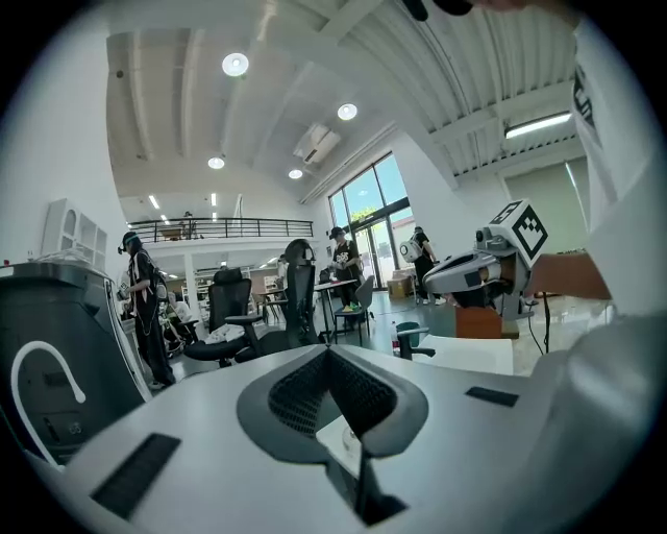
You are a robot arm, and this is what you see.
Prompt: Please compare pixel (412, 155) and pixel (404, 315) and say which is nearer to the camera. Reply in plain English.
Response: Pixel (404, 315) is closest.

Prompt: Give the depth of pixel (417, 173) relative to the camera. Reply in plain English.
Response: Looks like 3.43m.

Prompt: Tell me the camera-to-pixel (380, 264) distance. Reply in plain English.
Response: Maybe 5.14m.

